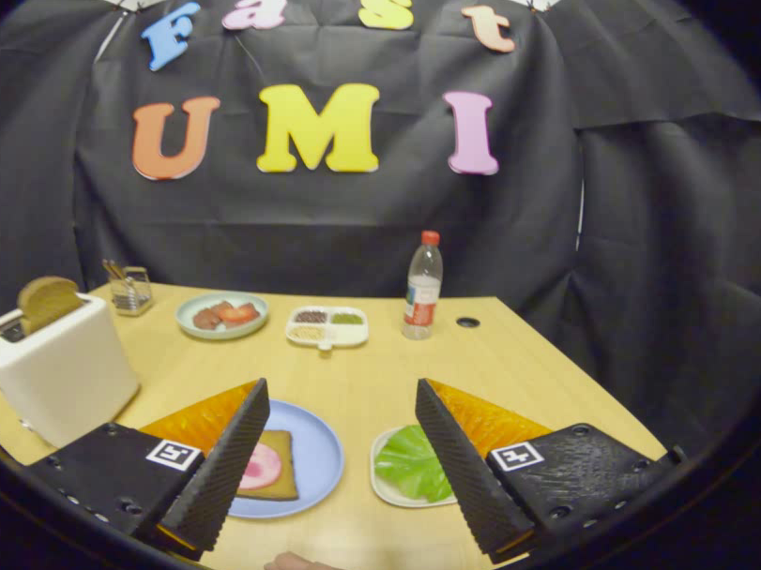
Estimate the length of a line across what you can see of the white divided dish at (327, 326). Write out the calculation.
Actual size ≈ 15.8 cm
Edges: (285, 328), (369, 328)
Size in the image = 369 − 285 = 84 px
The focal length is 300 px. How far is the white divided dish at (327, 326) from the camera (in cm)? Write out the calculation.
Depth = focal length × actual size ÷ size in the image = 300 × 15.8 ÷ 84 = 56.4 cm
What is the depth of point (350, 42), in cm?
77.0
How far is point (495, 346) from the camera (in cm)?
49.6
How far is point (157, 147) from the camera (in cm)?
78.2
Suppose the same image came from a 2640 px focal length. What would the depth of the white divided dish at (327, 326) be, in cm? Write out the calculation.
Depth = focal length × actual size ÷ size in the image = 2640 × 15.8 ÷ 84 = 496.6 cm
